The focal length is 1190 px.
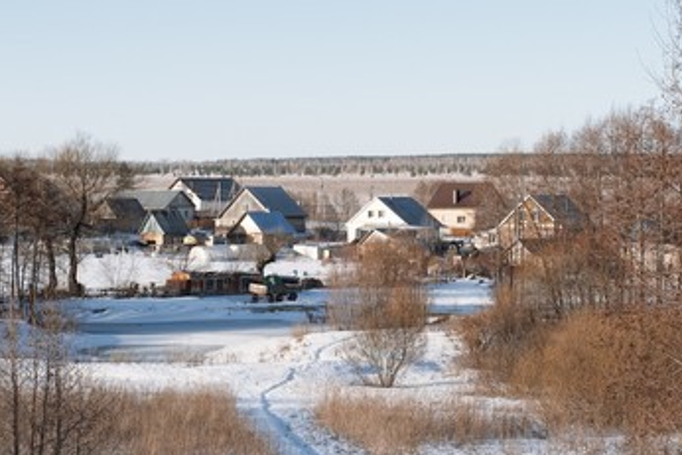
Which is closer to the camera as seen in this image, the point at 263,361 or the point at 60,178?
the point at 263,361

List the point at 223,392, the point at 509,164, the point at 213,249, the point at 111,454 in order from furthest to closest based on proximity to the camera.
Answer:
the point at 213,249
the point at 509,164
the point at 223,392
the point at 111,454

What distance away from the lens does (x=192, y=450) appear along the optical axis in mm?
23267

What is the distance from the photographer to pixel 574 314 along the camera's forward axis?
35.5m

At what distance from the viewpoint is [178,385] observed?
104ft

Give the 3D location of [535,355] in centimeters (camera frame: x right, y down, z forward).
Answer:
(549, 362, 3333)

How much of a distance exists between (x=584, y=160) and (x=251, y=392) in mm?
14979

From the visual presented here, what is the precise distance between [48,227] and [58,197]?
3.91 meters

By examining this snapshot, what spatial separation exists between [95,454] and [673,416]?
9527 millimetres

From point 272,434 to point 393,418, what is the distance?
106 inches

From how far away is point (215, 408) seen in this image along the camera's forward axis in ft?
84.3

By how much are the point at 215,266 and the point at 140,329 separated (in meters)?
26.1

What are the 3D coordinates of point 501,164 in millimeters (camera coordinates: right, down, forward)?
(7452, -2910, 55064)

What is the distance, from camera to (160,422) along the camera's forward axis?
24.2 metres

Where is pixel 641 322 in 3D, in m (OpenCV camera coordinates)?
(2.67, 0.84, 10.44)

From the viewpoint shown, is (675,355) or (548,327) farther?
(548,327)

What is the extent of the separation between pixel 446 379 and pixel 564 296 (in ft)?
17.0

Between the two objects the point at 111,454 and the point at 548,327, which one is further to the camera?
the point at 548,327

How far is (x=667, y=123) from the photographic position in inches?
413

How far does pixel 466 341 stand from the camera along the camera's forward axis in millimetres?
39177

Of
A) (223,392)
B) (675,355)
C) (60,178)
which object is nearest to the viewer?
(675,355)

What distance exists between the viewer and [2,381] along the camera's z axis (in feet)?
52.4

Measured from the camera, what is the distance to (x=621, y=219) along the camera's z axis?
10744mm
